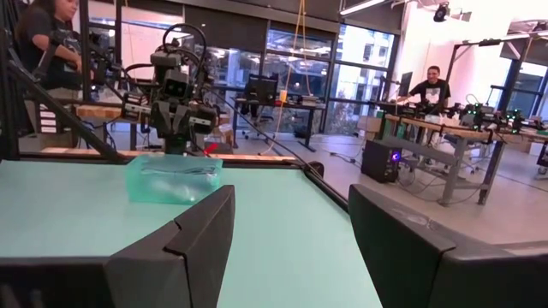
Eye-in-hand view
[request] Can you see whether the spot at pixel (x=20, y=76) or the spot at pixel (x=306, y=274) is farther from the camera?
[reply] It's the spot at pixel (x=20, y=76).
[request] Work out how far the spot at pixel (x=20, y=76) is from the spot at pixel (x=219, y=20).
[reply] Best guess: 3.92 meters.
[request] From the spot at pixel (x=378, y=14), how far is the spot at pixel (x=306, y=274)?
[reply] About 5.16 meters, straight-line.
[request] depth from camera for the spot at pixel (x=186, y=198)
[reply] Close to 0.53 meters.
